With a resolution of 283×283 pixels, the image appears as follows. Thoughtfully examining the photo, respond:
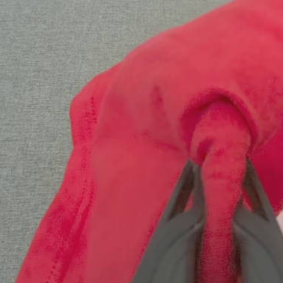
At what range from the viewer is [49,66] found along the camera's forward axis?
0.276 m

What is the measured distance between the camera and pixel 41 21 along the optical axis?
11.76 inches

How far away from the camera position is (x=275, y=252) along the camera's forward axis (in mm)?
68

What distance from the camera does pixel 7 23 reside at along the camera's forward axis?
301mm

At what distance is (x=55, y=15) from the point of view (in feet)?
0.984

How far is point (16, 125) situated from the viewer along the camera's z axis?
25.6cm

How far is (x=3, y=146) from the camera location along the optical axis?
0.250 metres

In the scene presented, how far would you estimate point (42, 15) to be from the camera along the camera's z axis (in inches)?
11.90
